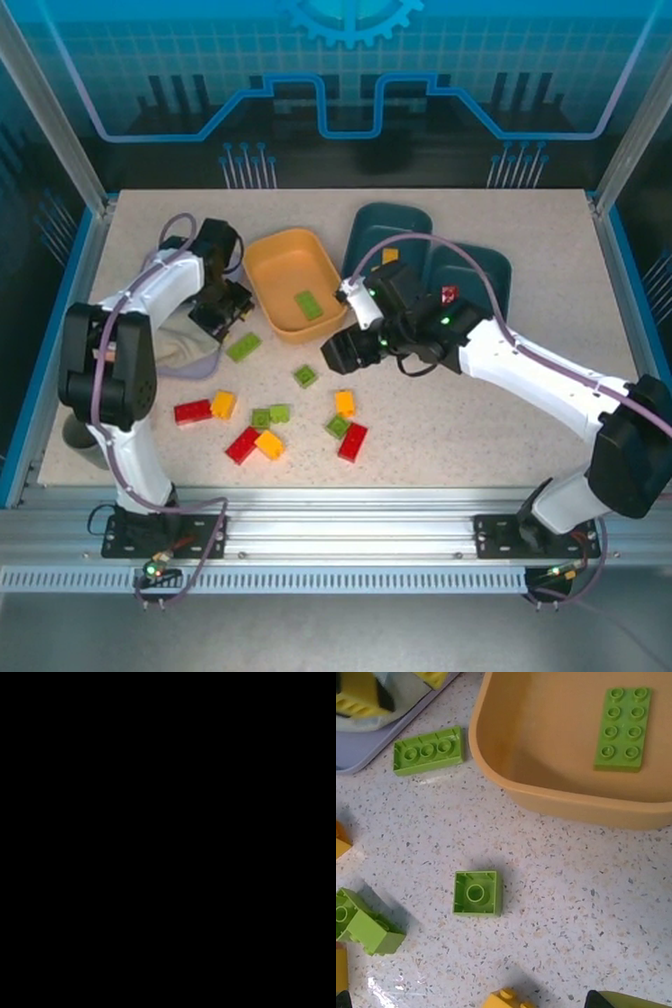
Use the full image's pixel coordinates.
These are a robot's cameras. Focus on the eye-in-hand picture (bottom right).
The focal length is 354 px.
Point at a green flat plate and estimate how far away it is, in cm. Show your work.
Position in the image: (622, 727)
Endpoints: (601, 726), (645, 732)
Apparent size = √((645 - 601)² + (732 - 726)²) = 44 px
Physical size ≈ 3.1 cm
Depth = focal length × physical size / apparent size = 354 × 3.1 / 44 = 24.9 cm
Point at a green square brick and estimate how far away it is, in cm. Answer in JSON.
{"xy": [476, 893], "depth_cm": 25.8}
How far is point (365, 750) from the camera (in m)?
0.338
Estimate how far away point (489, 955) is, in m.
0.263
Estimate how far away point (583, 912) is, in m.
0.249
